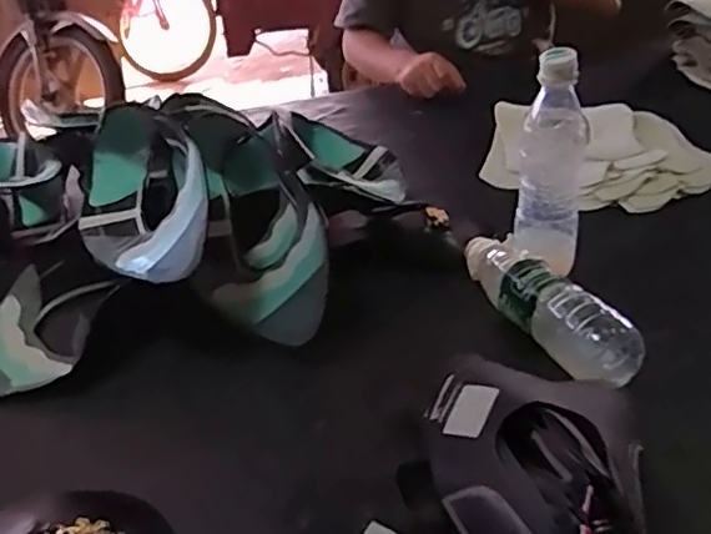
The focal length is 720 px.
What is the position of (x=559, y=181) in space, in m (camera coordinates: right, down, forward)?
(0.202, -0.084, 0.709)

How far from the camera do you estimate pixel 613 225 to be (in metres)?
0.86

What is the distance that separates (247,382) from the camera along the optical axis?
62.4 cm

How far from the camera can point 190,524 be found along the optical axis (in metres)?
0.50

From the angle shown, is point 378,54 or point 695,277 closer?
point 695,277

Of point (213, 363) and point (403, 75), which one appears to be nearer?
point (213, 363)

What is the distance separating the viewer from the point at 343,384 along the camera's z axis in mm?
619

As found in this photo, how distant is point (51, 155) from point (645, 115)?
0.81m

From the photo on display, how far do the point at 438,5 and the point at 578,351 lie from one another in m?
1.01

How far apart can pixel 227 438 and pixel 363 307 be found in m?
0.21

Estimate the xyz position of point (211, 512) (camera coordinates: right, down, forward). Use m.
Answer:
(-0.101, 0.172, 0.503)

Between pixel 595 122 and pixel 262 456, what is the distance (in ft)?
2.34

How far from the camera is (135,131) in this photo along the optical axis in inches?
30.72

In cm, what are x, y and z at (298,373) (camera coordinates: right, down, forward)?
(-5.0, 9.4, 63.3)

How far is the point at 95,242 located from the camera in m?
0.70

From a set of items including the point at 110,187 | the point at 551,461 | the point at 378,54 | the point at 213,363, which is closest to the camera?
the point at 551,461

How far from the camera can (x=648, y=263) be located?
802 millimetres

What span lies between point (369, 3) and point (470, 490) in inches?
45.73

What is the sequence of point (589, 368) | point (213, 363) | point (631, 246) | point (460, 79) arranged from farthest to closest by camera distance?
point (460, 79) > point (631, 246) > point (213, 363) > point (589, 368)

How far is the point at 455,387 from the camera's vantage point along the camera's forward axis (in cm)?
56.1

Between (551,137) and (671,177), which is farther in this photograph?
(671,177)

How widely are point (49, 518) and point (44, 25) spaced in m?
2.56

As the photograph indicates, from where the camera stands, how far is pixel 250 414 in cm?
58.8
